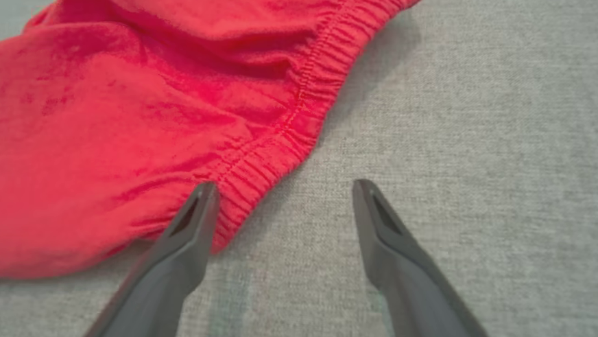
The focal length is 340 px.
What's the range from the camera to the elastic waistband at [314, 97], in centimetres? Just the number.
13.7
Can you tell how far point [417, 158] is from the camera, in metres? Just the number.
0.124
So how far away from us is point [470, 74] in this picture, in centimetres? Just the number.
14.4
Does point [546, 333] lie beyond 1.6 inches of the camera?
yes
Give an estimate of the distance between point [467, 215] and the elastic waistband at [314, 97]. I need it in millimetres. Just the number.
69
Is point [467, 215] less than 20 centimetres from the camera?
yes
